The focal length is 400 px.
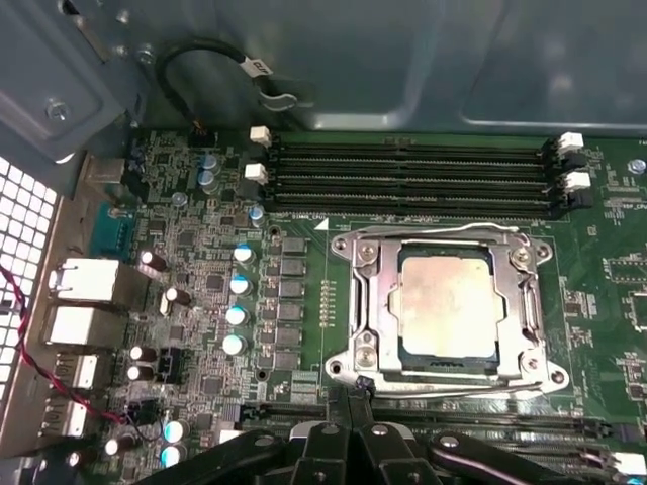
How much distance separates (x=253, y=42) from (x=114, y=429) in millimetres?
172

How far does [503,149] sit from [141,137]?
0.628 ft

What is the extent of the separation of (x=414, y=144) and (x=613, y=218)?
10.3cm

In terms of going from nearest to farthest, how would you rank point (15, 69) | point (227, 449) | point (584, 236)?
point (227, 449) < point (15, 69) < point (584, 236)

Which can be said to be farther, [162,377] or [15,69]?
[162,377]

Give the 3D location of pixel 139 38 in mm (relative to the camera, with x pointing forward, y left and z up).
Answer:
(158, 73, 83)

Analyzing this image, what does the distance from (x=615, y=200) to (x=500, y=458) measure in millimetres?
160

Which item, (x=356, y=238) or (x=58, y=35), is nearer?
(x=58, y=35)

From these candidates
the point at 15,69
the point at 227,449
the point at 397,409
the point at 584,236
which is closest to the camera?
the point at 227,449

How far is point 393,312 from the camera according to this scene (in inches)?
6.95

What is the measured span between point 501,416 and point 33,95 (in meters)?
0.212

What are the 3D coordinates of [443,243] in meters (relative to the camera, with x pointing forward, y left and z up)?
(0.185, -0.056, 0.002)

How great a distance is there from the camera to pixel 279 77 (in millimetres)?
181

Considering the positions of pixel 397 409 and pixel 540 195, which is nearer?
pixel 397 409

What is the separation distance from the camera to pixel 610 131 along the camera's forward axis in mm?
203

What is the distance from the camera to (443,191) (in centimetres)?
19.6

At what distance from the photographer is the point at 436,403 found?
0.554 ft

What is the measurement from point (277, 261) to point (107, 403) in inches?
3.84

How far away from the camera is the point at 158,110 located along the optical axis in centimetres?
19.9

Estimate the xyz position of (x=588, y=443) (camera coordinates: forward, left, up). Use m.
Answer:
(0.159, -0.107, -0.078)

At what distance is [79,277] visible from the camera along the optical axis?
0.532 ft

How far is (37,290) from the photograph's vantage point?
0.155 meters

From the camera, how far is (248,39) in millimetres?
162
